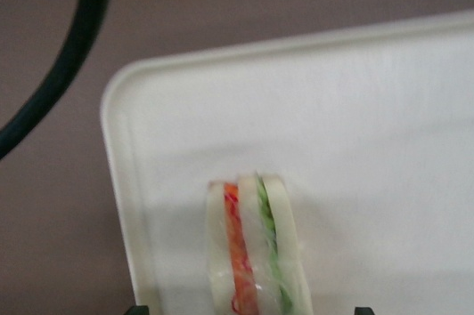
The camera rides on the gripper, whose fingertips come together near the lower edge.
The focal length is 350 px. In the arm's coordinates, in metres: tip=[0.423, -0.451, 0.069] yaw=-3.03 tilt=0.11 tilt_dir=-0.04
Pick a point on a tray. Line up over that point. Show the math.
Tray: at (420, 161)
Where the gripper would land: (260, 297)
Offset right in the image ≈ 0.092 m
Offset up in the image ≈ 0.067 m
Image right, in the arm's axes = (cos(yaw), sin(yaw)) = (cos(-3.03), sin(-3.03)) = (-0.994, -0.111)
Image up, in the arm's axes = (-sin(yaw), cos(yaw)) = (0.111, -0.994)
Move = offset right * image right + offset up * image up = 0.092 * (-0.994, -0.111) + 0.067 * (0.111, -0.994) = (-0.084, -0.077) m
New position = tip + move = (0.423, -0.451) + (-0.084, -0.077) = (0.339, -0.528) m
Length of the move = sqrt((-0.084)^2 + (-0.077)^2) = 0.114 m
Lined up to begin with (within 0.02 m)? 0.114 >= 0.02, so no
